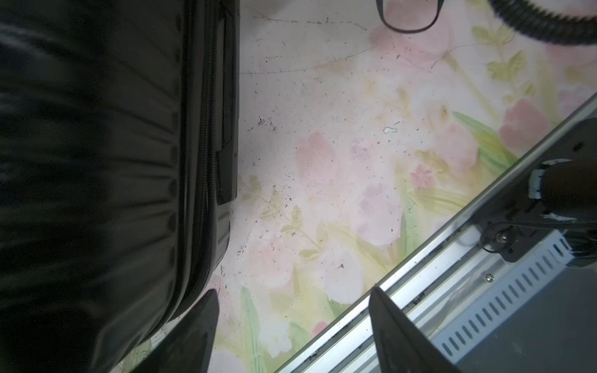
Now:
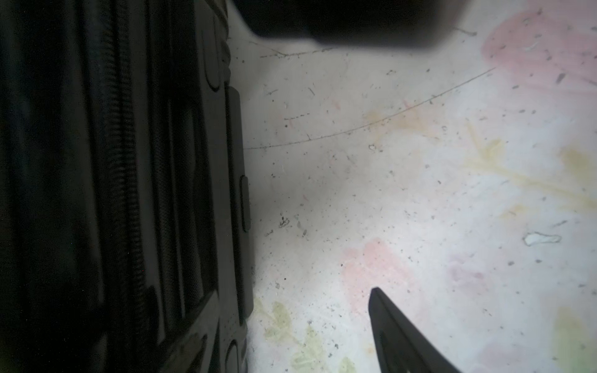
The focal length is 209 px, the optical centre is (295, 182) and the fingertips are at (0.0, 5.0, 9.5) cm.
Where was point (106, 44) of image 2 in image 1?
out of view
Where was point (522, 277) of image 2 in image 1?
[383, 149]
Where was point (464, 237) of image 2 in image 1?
[359, 130]
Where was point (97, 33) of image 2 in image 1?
out of view
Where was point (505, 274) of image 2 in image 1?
[376, 148]
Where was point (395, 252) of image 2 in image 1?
[326, 139]
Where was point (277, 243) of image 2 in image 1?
[255, 135]
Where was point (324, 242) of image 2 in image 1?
[286, 134]
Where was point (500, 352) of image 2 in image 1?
[373, 188]
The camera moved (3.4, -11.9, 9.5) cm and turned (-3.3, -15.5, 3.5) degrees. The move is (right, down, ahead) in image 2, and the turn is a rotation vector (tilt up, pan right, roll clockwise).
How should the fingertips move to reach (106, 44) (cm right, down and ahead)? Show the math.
Match in image 1: out of view, so can't triangulate
Depth: about 8.3 cm
Right of the camera: about -7.5 cm
Down from the camera: about -5.1 cm
From the fingertips = (right, down, depth) - fingertips = (-7.5, -5.1, 8.3) - (0.0, 5.0, 9.5) = (-7.5, -10.1, -1.2) cm
Is that point where the fingertips would close? no
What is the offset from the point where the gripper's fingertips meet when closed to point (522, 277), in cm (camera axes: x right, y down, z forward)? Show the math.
Match in image 1: (383, 149)
Lens distortion: small
Without the rotation = (383, 149) rotated by (3.3, 15.5, -3.5) degrees = (459, 121)
Parallax in y = 121 - 277 = -156 px
Pixels from centre = 121 - 182 = -61 px
Depth = (focal length * move down - pixels from centre * move ahead) / parallax = (209 * (-11.9) - (-61) * 9.5) / (-156) = (-2487.1 - (-579.5)) / (-156) = -1907.6 / (-156) = 12.2 cm
Right of the camera: about 13.3 cm
Down from the camera: about 5.2 cm
From the fingertips = (right, down, depth) - fingertips = (13.3, 5.2, 12.2) - (0.0, 5.0, 9.5) = (13.3, 0.2, 2.7) cm
Is that point where the fingertips would close? no
